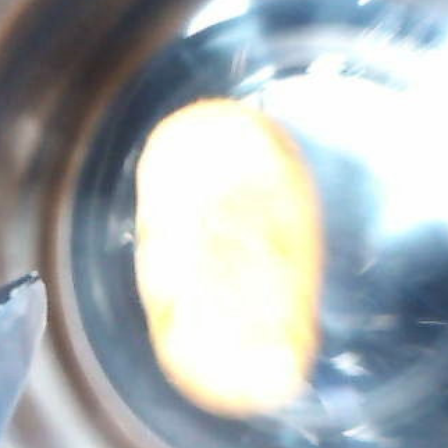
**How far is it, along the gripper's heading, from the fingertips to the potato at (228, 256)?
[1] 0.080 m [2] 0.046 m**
[2] 0.046 m

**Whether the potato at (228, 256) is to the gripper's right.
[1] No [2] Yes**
[1] No

